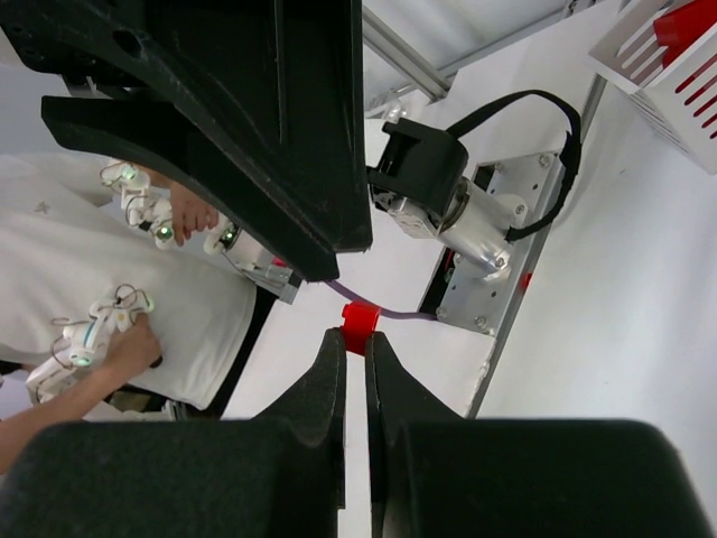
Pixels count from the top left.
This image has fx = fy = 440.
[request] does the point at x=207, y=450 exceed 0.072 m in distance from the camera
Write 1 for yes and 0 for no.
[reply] 0
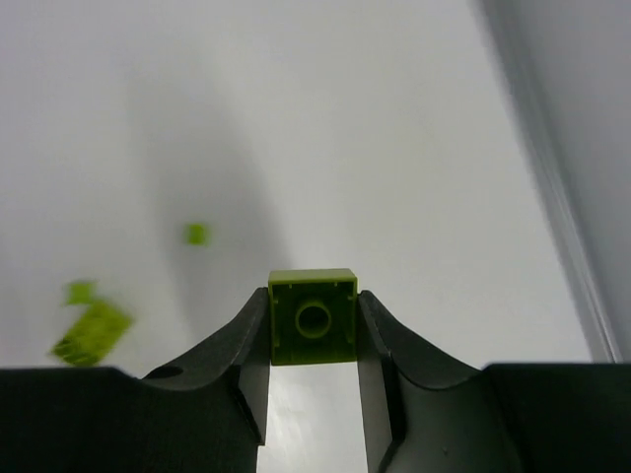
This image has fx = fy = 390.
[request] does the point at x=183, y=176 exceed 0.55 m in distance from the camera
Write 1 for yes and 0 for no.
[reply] 0
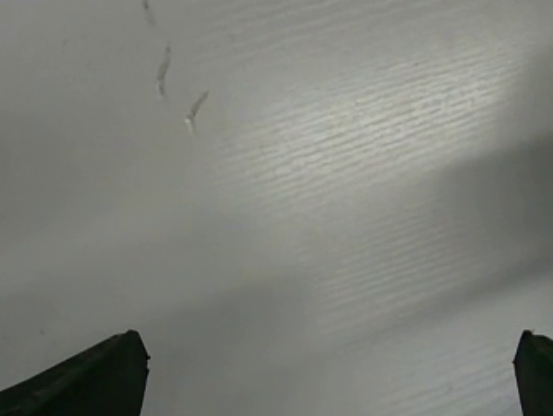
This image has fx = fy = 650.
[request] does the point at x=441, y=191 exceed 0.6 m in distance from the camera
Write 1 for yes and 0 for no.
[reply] 0
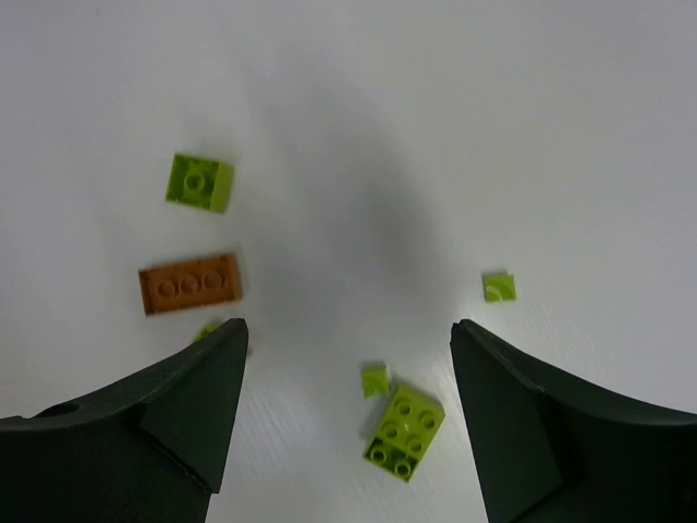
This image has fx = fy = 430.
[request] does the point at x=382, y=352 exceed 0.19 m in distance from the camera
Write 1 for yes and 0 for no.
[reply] 1
